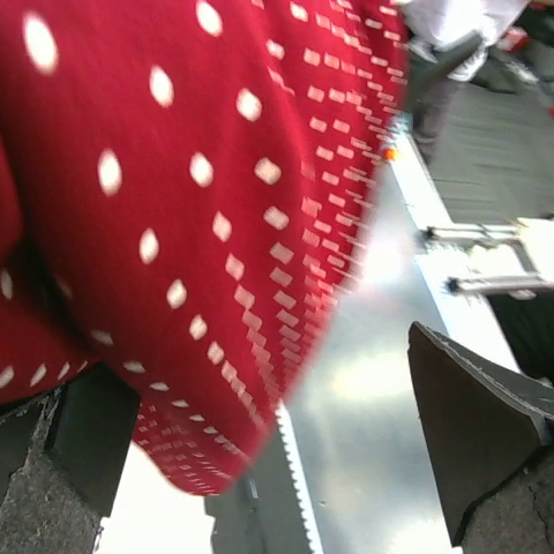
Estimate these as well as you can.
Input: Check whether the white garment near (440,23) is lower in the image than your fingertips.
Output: No.
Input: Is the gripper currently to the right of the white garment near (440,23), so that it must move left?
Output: No.
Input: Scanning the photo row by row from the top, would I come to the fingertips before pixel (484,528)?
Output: Yes.
